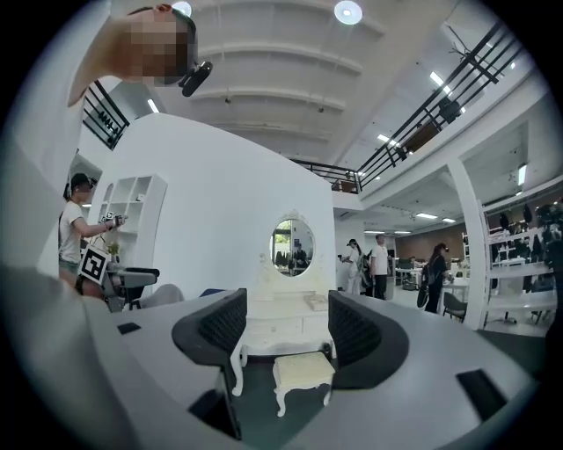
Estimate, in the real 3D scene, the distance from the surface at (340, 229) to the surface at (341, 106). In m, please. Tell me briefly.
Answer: roughly 4.6 m
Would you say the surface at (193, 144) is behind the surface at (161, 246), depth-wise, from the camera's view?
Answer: yes
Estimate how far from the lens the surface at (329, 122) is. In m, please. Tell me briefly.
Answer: I'd say 4.3 m.
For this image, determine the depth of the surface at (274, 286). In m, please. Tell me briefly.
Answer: Its depth is about 1.2 m.
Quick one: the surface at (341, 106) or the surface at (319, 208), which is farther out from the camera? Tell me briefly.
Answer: The surface at (341, 106), it's more distant.
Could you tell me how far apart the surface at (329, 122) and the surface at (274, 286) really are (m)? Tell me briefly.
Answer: I'd say 5.9 m.
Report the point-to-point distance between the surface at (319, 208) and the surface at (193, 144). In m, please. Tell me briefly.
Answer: 1.8 m or so.
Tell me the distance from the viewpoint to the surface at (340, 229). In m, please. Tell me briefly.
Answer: 4.9 m from the camera.
